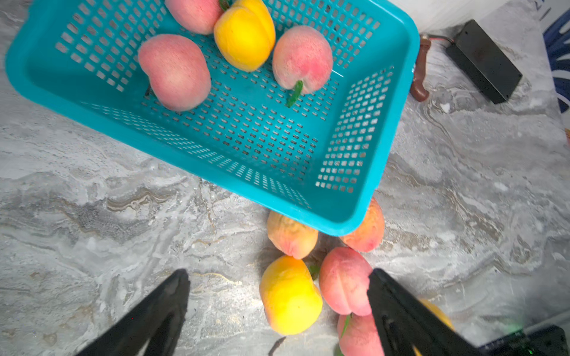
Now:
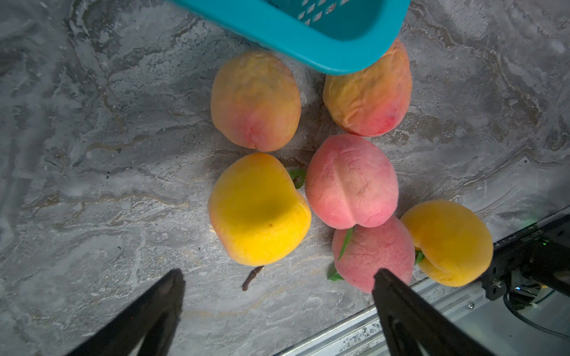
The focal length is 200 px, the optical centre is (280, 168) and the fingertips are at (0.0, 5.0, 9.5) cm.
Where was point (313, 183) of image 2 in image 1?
[324, 279]
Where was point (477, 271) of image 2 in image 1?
out of view
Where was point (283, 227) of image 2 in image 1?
[305, 308]
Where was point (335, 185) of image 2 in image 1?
[337, 283]
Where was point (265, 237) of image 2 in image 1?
[294, 314]
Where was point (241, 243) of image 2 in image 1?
[279, 317]
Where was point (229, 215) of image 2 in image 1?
[274, 297]
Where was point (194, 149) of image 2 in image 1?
[251, 246]
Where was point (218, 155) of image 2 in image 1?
[264, 251]
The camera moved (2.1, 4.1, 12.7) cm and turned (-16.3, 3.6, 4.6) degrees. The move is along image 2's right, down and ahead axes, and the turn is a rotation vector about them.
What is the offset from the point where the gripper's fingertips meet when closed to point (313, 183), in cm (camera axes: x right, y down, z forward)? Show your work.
Match in image 1: (324, 279)
Lens distortion: small, but non-square pixels can throw off triangulation
Depth by eye ≈ 16.2 cm
Right of the camera = (x − centre x) × depth / focal length = (313 − 280) × 16.2 / 200 = 2.7 cm
Down from the camera = (y − centre y) × depth / focal length = (183 − 168) × 16.2 / 200 = 1.2 cm
From the fingertips = (right, down, depth) − fingertips = (2.7, 1.2, 16.2) − (0.0, 5.0, 9.5) = (2.7, -3.8, 6.7) cm
Between the fingers? no
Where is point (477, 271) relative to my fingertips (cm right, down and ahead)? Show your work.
Match in image 1: out of view, so can't triangulate
Depth by eye ≈ 19.2 cm
Right of the camera ≈ 19.0 cm
Down from the camera ≈ 9.3 cm
From the fingertips = (right, down, depth) − fingertips = (19.0, 9.3, 19.2) − (0.0, 5.0, 9.5) = (19.0, 4.3, 9.7) cm
Between the fingers? no
